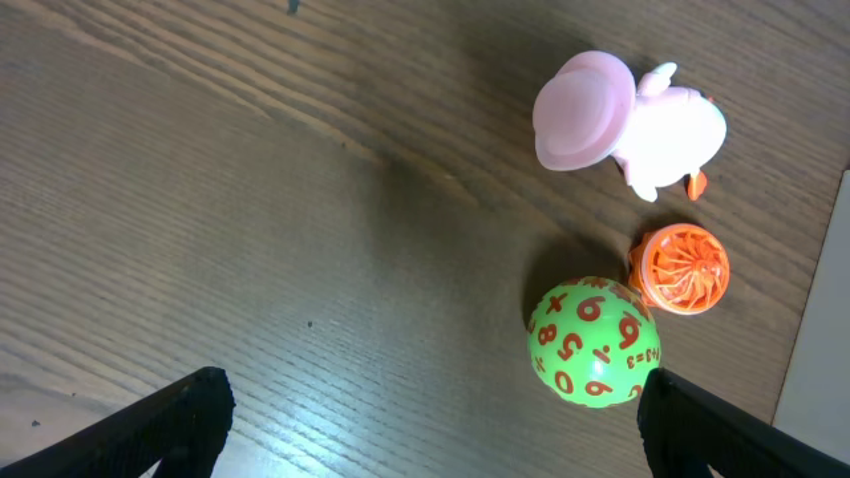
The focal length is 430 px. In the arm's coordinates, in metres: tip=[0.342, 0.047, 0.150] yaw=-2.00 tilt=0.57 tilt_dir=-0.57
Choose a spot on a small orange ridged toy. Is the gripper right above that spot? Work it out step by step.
Small orange ridged toy: pixel (680, 259)
Going straight down, the gripper lands at: (400, 326)
Error right in the picture ≈ 0.157 m
Error up in the picture ≈ 0.039 m
Picture right, in the arm's axes = (cos(yaw), sin(yaw)) = (cos(-2.00), sin(-2.00)) = (-0.416, -0.909)
Picture up, in the arm's axes = (-sin(yaw), cos(yaw)) = (0.909, -0.416)
Move = error right × picture right + error up × picture up = 0.157 × (-0.416, -0.909) + 0.039 × (0.909, -0.416) = (-0.030, -0.159) m
Goal = tip + move = (0.342, 0.047) + (-0.030, -0.159) = (0.312, -0.112) m
Distance to move = √((-0.030)² + (-0.159)²) = 0.162 m
Lined up (within 0.02 m)? 0.162 ≥ 0.02, so no
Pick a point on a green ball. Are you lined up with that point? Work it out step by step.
Green ball: pixel (594, 343)
Going straight down, the gripper lands at: (400, 326)
Error right in the picture ≈ 0.087 m
Error up in the picture ≈ -0.003 m
Picture right, in the arm's axes = (cos(yaw), sin(yaw)) = (cos(-2.00), sin(-2.00)) = (-0.416, -0.909)
Picture up, in the arm's axes = (-sin(yaw), cos(yaw)) = (0.909, -0.416)
Move = error right × picture right + error up × picture up = 0.087 × (-0.416, -0.909) + (-0.003) × (0.909, -0.416) = (-0.039, -0.078) m
Goal = tip + move = (0.342, 0.047) + (-0.039, -0.078) = (0.303, -0.031) m
Distance to move = √((-0.039)² + (-0.078)²) = 0.087 m
Lined up (within 0.02 m)? 0.087 ≥ 0.02, so no
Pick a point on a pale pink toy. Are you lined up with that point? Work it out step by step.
Pale pink toy: pixel (654, 125)
Going straight down, the gripper lands at: (400, 326)
Error right in the picture ≈ 0.136 m
Error up in the picture ≈ 0.112 m
Picture right, in the arm's axes = (cos(yaw), sin(yaw)) = (cos(-2.00), sin(-2.00)) = (-0.416, -0.909)
Picture up, in the arm's axes = (-sin(yaw), cos(yaw)) = (0.909, -0.416)
Move = error right × picture right + error up × picture up = 0.136 × (-0.416, -0.909) + 0.112 × (0.909, -0.416) = (0.045, -0.170) m
Goal = tip + move = (0.342, 0.047) + (0.045, -0.170) = (0.387, -0.123) m
Distance to move = √(0.045² + (-0.170)²) = 0.176 m
Lined up (within 0.02 m)? 0.176 ≥ 0.02, so no
